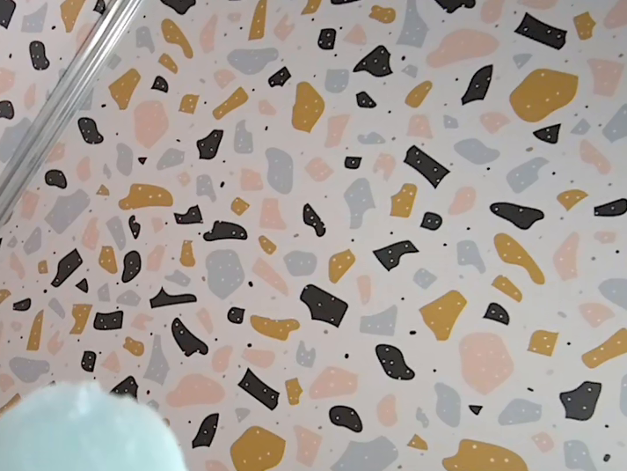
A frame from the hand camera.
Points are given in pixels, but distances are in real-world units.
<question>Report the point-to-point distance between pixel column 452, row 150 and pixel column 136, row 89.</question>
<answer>405 millimetres</answer>
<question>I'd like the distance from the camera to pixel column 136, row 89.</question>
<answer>837 millimetres</answer>
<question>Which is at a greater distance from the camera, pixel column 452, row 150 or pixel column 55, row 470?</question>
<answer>pixel column 452, row 150</answer>
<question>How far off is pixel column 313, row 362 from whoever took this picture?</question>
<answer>750 millimetres</answer>
